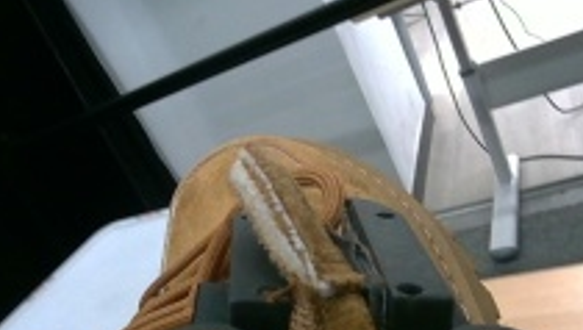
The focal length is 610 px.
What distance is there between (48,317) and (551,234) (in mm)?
1404

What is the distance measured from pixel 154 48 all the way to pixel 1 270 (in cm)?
76.9

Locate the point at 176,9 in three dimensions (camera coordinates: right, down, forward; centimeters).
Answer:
(-33.1, -44.1, 174.6)

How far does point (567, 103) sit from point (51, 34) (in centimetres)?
166.3

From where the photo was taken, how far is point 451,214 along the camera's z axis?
1824mm

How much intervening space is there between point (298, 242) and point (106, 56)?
1.884 m

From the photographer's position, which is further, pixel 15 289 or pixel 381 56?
pixel 381 56

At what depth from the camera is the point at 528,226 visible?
163.5 cm

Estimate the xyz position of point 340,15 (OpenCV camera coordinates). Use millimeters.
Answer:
(85, -266, 1108)

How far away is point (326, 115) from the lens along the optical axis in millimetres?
1844

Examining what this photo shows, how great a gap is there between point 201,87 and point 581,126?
47.56 inches

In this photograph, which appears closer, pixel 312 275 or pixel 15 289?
pixel 312 275

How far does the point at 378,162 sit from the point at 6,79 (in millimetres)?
1074

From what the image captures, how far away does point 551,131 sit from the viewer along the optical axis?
201.2 centimetres

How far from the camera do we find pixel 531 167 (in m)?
1.882

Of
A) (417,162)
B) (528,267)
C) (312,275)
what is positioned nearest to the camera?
(312,275)

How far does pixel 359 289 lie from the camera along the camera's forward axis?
86 millimetres

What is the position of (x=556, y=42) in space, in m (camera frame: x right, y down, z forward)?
(0.694, -0.318, 1.644)

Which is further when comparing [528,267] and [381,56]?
[381,56]

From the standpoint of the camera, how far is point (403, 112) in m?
2.134

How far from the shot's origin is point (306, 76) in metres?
1.802

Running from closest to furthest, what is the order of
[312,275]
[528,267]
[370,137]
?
[312,275] < [528,267] < [370,137]

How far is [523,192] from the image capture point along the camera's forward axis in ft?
5.855
